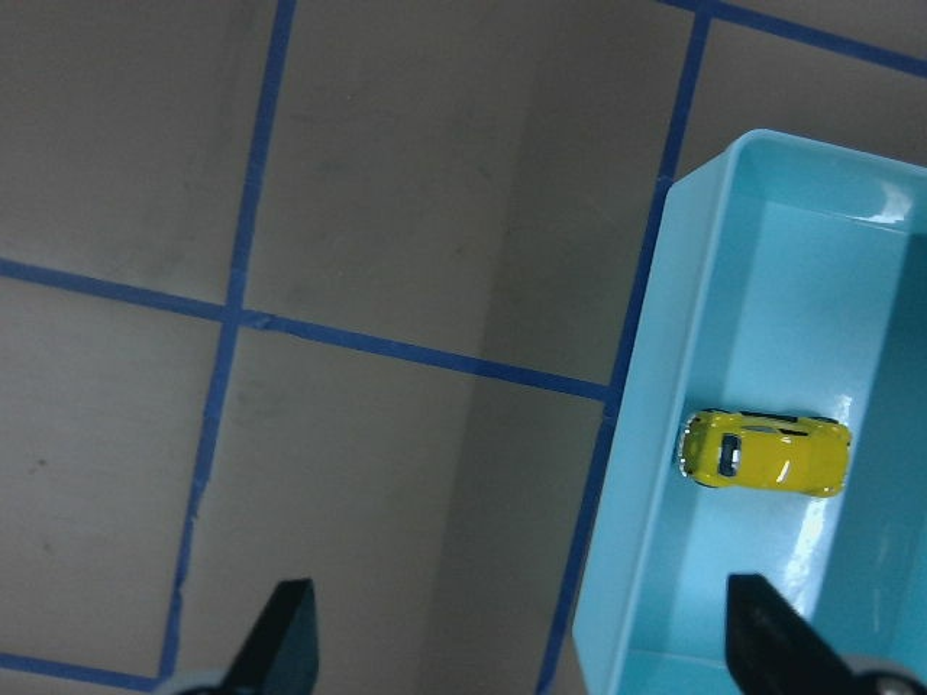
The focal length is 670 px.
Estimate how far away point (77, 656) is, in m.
0.419
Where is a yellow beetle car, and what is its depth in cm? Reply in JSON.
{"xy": [748, 449], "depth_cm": 39.6}
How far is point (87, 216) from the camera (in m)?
0.388
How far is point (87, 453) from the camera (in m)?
0.404
